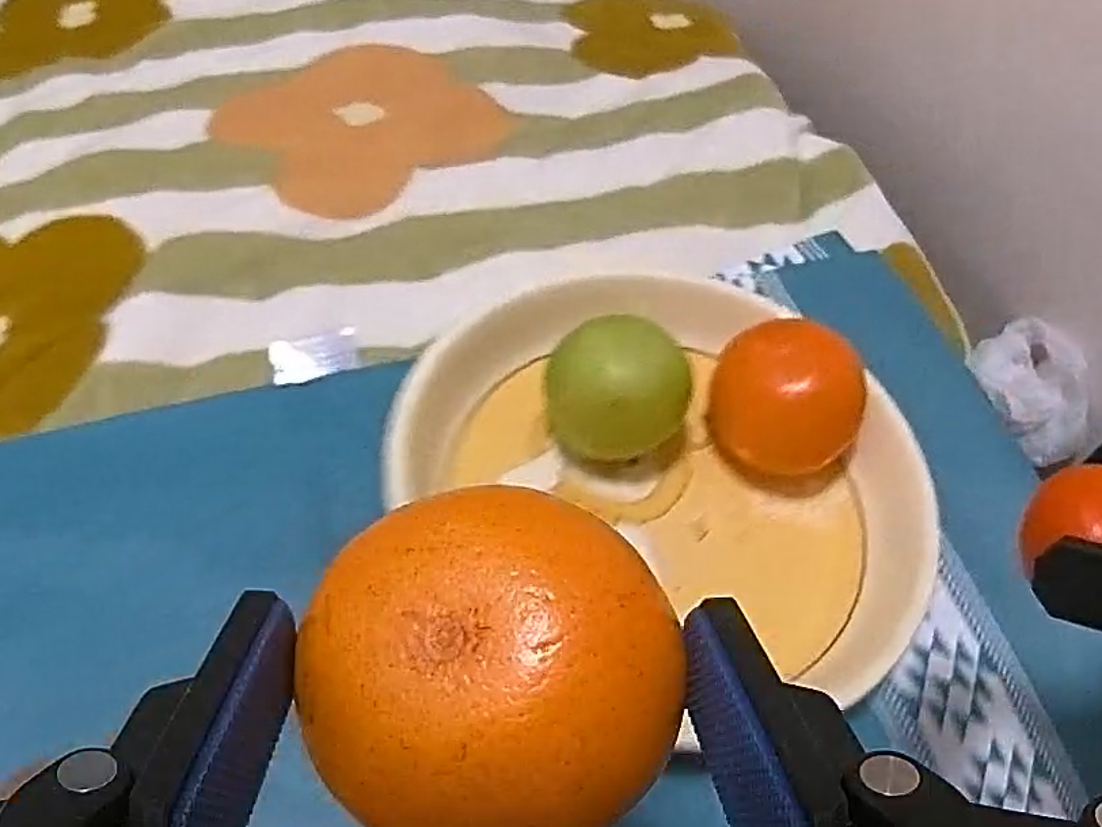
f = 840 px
With fake shallow focus locked on the nearest part of the scene, which of the large orange at (x=493, y=659) or the green apple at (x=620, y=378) would look crisper?
Answer: the large orange
Using a heat-style depth colormap where near is light and far is dark, would the green apple or the large orange at (x=493, y=659) be the lighter patch? Answer the green apple or the large orange at (x=493, y=659).
Answer: the large orange
If the photo were flipped upside down, which of the large orange at (x=493, y=659) or the green apple would end up nearer the bottom edge?
Answer: the green apple
